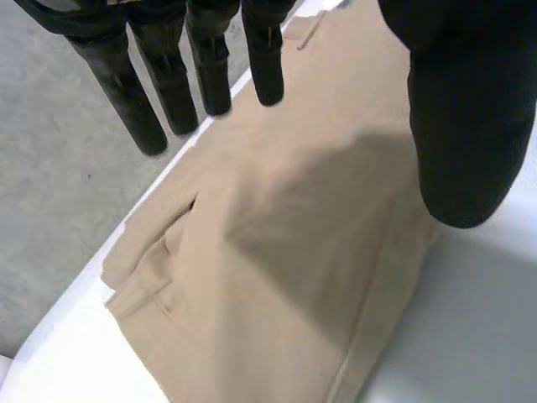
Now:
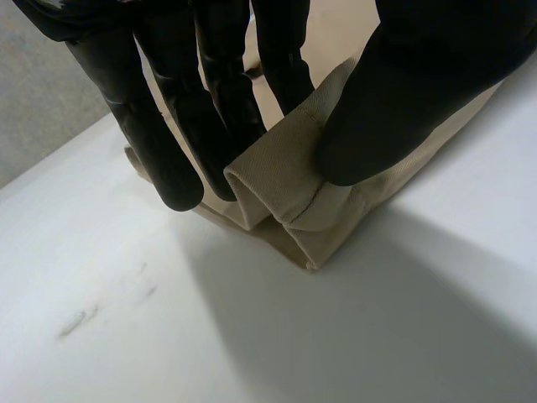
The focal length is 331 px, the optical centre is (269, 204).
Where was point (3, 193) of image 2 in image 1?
[40, 330]
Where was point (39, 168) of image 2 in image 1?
[68, 296]
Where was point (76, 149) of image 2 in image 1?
[97, 271]
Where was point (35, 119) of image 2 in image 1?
[55, 249]
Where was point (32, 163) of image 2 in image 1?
[61, 290]
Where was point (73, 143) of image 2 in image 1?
[94, 263]
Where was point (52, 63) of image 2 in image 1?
[59, 193]
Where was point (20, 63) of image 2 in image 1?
[31, 203]
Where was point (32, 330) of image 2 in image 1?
out of view
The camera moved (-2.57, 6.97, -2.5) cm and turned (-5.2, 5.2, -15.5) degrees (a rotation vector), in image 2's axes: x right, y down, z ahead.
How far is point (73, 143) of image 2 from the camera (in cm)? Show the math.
In image 1: (94, 263)
Lens distortion: small
Corrected for the turn = (94, 263) rotated by (5.2, -5.2, 15.5) degrees = (49, 180)
Disparity in y = 180 - 143 = 37 px
Pixels from centre = 180 - 204 = -24 px
Depth = (focal length · move down - pixels from centre · move ahead) / disparity = (331 · 6.97 - (-24) · (-2.5)) / 37 = (2307.07 - 60) / 37 = 2247.07 / 37 = 60.7 cm
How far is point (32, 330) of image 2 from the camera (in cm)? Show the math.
In image 1: out of view, so can't triangulate
Depth by eye ≈ 20.0 cm
